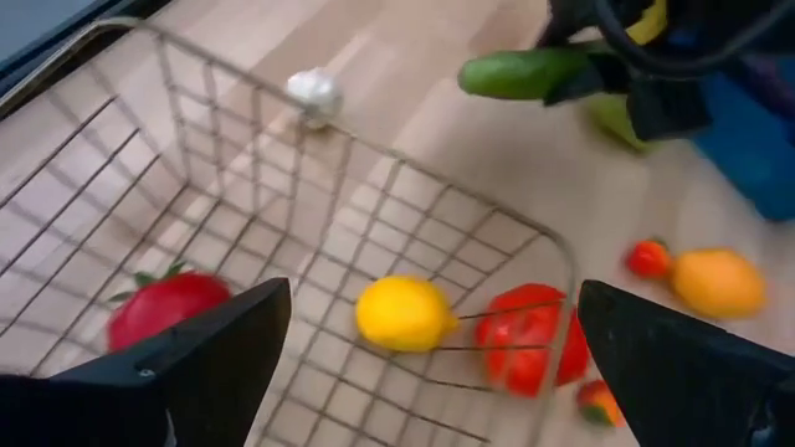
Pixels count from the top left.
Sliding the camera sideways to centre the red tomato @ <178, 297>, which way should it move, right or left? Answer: left
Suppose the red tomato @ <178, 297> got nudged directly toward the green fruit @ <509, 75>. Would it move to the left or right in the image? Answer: right
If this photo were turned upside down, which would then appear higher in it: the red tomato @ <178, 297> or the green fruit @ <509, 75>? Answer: the red tomato
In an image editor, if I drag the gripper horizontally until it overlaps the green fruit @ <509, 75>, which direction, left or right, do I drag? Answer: right
